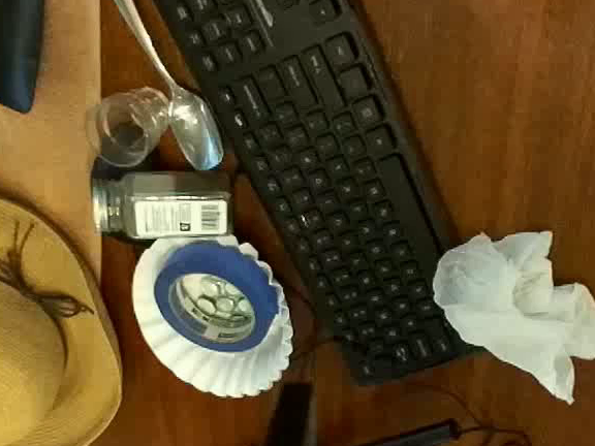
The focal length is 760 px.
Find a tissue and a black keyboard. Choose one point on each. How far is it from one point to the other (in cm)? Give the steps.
Tissue: at (534, 320), depth ~ 61.6 cm
Black keyboard: at (263, 19), depth ~ 54.2 cm
Difference in the image plane ~ 30.0 cm
Depth difference = 61.6 - 54.2 = 7.4 cm
Total distance = sqrt(difference in the image plane**2 + depth difference**2) = sqrt(30.0**2 + 7.4**2) = 30.9 cm
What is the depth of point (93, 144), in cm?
59.2
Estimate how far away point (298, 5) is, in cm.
53.5
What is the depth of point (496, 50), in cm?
53.9
